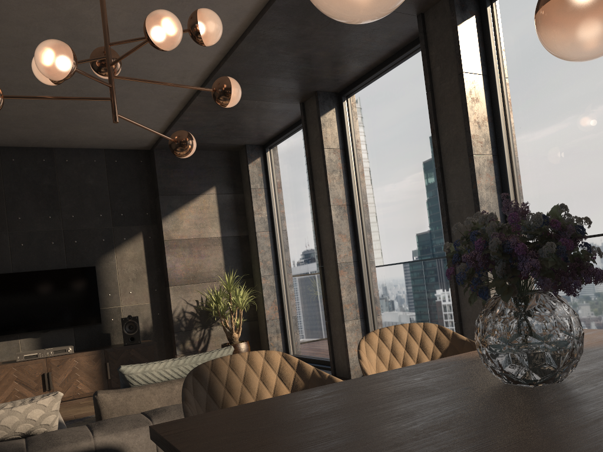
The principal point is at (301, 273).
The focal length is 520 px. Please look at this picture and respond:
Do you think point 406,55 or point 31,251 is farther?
point 31,251

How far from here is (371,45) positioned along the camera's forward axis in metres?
4.47

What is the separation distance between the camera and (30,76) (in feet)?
14.5

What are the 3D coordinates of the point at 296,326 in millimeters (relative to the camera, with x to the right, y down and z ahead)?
(-66, 708, 6904)

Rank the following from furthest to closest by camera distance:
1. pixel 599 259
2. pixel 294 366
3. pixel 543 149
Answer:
pixel 543 149, pixel 599 259, pixel 294 366

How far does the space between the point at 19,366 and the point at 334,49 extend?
4562 mm

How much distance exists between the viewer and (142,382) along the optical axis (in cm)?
227

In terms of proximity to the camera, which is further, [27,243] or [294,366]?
[27,243]

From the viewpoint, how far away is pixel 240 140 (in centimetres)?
687

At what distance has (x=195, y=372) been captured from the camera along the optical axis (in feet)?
5.15

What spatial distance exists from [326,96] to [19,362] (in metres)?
4.34

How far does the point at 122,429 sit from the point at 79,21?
10.0ft

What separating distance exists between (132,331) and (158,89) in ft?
9.23

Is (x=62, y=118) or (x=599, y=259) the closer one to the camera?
(x=599, y=259)

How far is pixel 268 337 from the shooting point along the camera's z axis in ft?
23.0

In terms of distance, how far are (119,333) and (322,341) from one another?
257 cm

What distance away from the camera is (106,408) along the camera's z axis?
7.02 ft

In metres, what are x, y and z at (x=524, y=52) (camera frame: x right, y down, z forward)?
(1.54, -1.53, 3.59)

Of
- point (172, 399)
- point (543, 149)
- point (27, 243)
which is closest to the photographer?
point (172, 399)

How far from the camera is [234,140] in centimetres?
683

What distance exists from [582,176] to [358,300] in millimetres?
2598

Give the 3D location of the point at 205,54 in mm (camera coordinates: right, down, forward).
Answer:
(-808, -1851, 4390)

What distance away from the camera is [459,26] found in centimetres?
372
